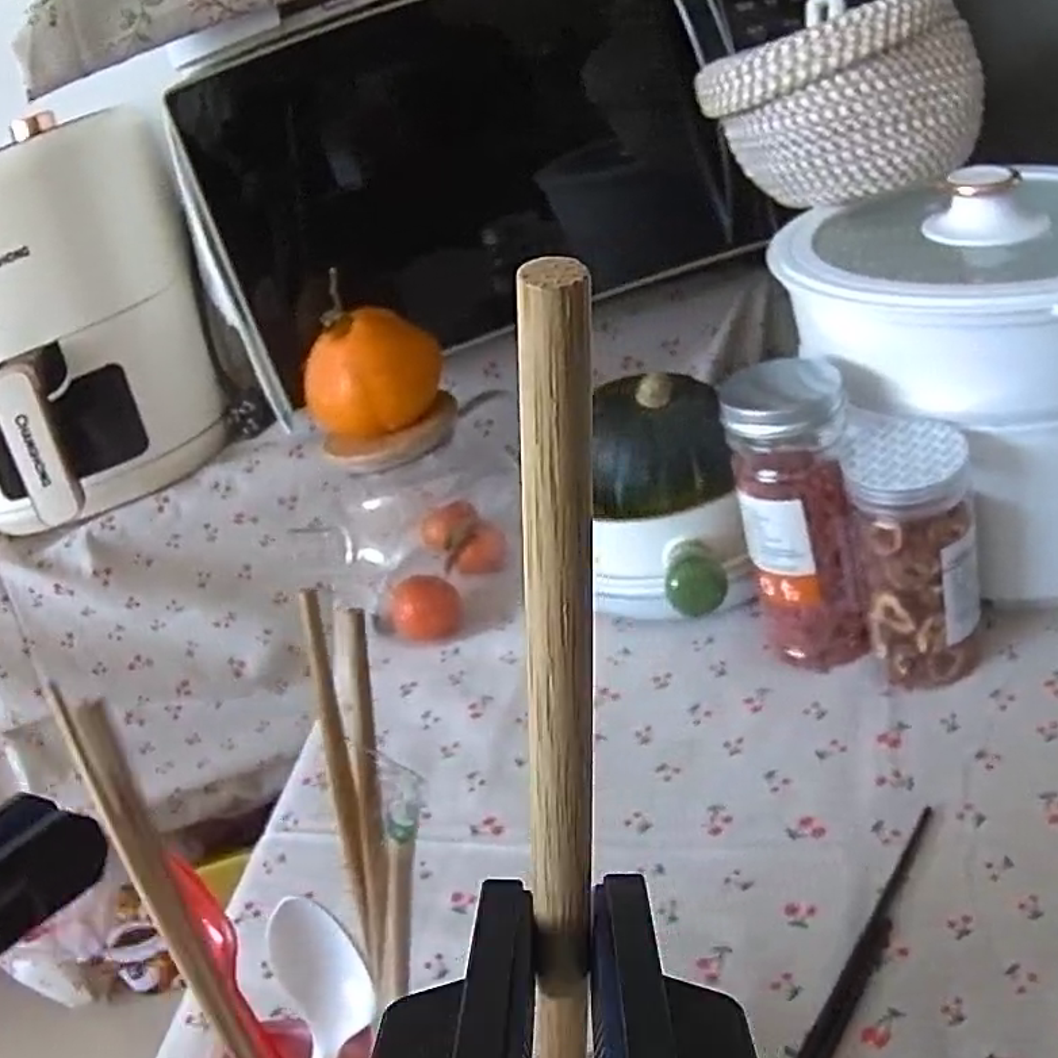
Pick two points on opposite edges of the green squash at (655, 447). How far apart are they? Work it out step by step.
Real span ≈ 8.2 cm
Edges: (644, 373), (665, 514)
Span in pixels = √((665 − 644)² + (514 − 373)²) = 143 px
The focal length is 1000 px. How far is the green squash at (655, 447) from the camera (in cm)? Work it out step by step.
Distance from the camera = focal length × real span ÷ span in pixels = 1000 × 8.2 ÷ 143 = 57.3 cm
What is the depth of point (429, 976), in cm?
41.5
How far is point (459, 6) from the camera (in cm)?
54.7
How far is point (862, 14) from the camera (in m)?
0.441
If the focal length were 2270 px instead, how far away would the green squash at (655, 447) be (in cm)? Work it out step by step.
Distance from the camera = focal length × real span ÷ span in pixels = 2270 × 8.2 ÷ 143 = 130.2 cm
